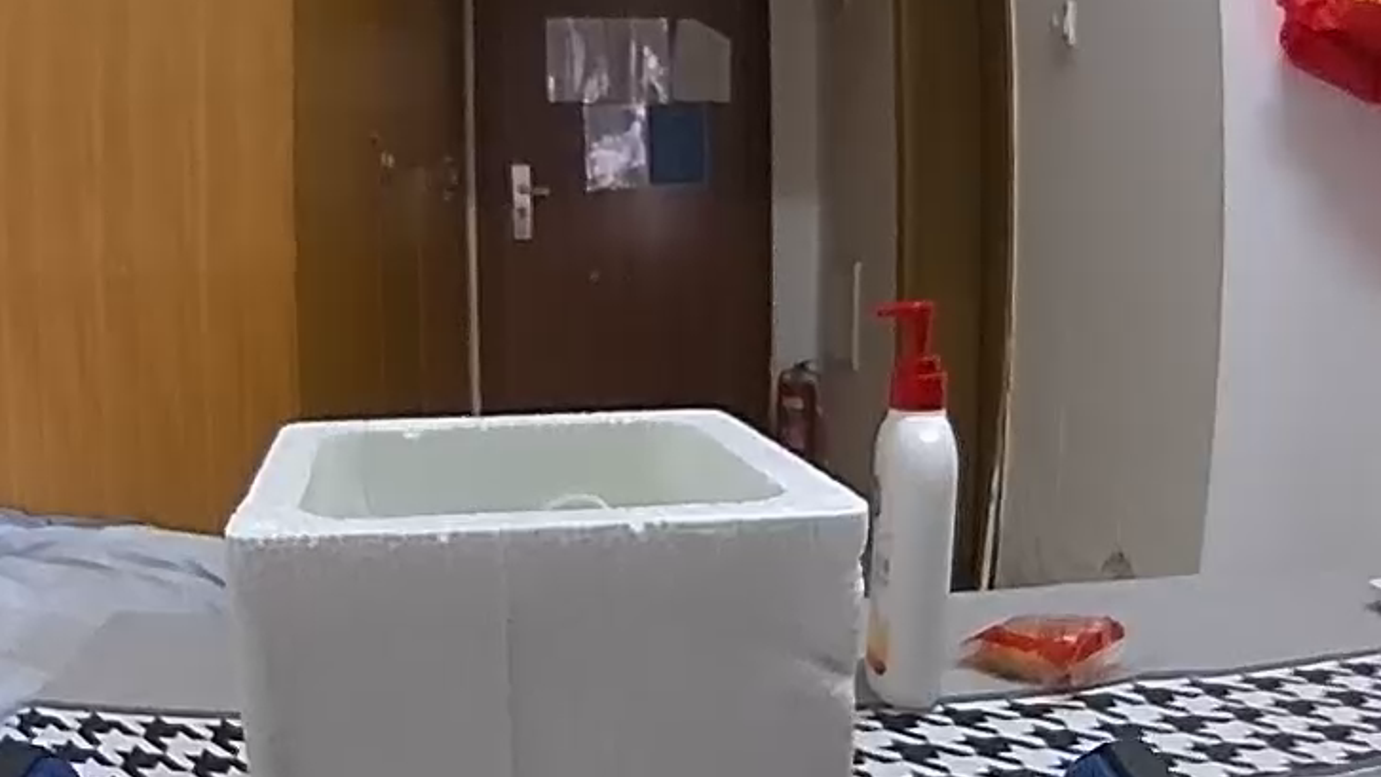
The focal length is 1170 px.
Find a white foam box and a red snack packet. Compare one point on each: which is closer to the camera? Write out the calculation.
White foam box: at (544, 660), depth ≈ 31.2 cm
Red snack packet: at (1051, 650), depth ≈ 56.8 cm
Depths: 31.2 < 56.8
Answer: white foam box
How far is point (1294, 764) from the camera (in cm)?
44.9
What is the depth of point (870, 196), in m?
3.308
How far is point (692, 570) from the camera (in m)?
0.315
